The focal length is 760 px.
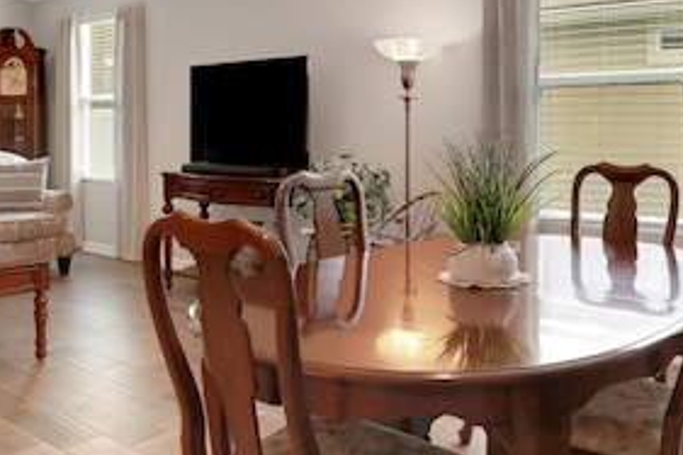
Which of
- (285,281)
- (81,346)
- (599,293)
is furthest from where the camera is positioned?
(81,346)

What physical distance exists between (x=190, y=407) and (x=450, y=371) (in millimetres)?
546

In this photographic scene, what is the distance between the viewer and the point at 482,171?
2037 millimetres

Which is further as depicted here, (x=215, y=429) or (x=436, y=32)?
(x=436, y=32)

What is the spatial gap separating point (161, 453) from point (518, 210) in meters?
1.67

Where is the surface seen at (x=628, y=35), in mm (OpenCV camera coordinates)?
(1476, -989, 3762)

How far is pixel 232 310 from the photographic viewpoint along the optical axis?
4.60 feet

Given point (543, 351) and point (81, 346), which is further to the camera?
point (81, 346)

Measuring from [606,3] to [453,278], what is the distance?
2.42 m

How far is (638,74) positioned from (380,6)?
167 centimetres

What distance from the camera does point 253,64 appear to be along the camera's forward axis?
5211 mm

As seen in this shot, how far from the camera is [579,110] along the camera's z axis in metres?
3.98

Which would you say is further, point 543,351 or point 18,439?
point 18,439

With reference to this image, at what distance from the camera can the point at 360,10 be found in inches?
187

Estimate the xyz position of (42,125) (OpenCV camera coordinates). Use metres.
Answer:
(-2.85, -1.00, 7.29)

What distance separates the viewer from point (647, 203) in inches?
151

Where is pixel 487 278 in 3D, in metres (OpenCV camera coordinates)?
(0.38, 0.13, 2.02)

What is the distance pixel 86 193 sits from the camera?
23.2 feet

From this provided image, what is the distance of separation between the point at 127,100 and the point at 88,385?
3336mm

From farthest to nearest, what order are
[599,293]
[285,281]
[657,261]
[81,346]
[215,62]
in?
[215,62]
[81,346]
[657,261]
[599,293]
[285,281]

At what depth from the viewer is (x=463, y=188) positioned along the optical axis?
204 centimetres

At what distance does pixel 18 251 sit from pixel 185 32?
2.57 metres

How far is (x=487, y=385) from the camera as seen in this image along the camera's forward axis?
1.39 metres
